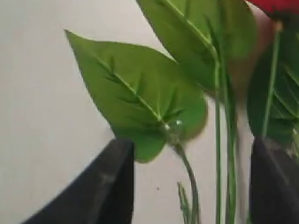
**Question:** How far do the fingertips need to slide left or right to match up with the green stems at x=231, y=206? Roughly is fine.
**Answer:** Estimate: 26mm to the right.

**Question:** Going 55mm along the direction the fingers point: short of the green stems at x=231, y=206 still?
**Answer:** Yes

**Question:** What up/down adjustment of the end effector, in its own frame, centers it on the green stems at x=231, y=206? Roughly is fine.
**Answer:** Should be 123mm down.

